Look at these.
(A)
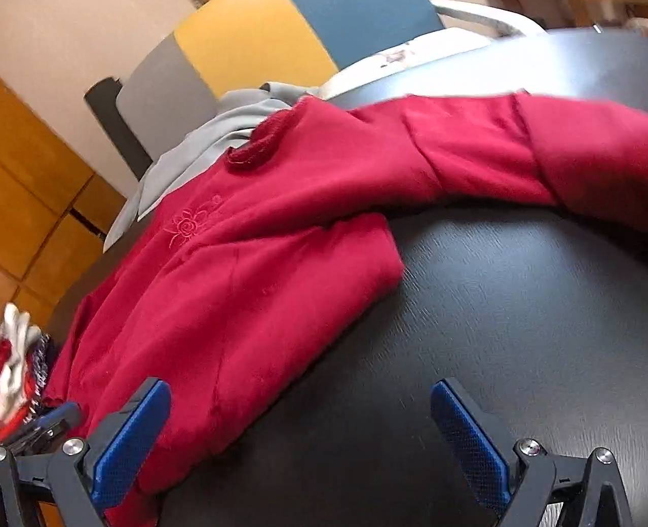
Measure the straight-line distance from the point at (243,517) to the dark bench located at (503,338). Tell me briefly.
Best guess: 7.0 inches.
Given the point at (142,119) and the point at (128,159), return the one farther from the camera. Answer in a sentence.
The point at (128,159) sits farther back.
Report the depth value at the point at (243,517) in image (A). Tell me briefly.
Looks like 5.3 inches.
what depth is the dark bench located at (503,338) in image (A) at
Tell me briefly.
Looks like 5.3 inches.
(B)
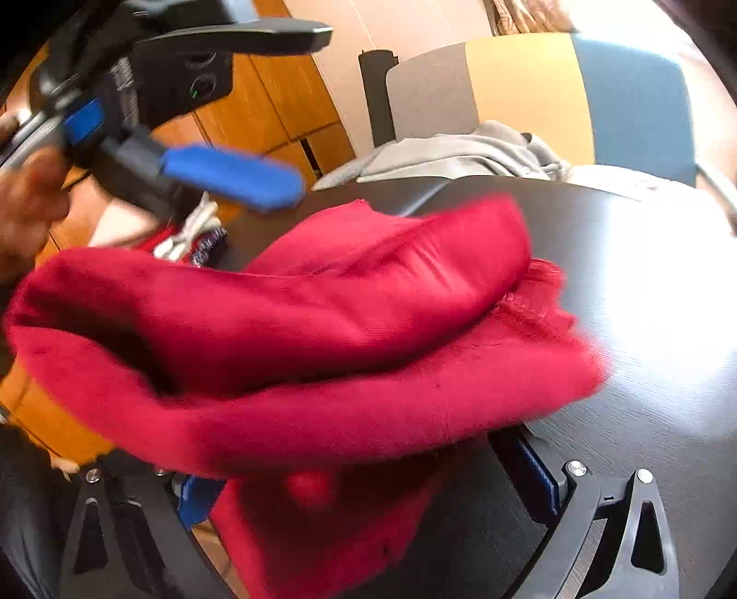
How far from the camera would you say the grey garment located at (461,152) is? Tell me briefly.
Looks like 25.5 inches.
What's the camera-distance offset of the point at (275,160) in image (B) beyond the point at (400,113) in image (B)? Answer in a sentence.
The gap is 9.2 inches.
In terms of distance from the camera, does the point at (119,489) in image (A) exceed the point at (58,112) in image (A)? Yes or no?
no
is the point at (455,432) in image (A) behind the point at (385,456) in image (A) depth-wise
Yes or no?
no
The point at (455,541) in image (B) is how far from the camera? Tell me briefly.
Roughly 3.9 inches.
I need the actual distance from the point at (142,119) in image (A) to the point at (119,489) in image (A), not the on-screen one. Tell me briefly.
Somewhere around 49.3 inches.
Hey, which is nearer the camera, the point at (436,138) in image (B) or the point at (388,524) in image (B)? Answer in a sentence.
That would be the point at (388,524) in image (B).
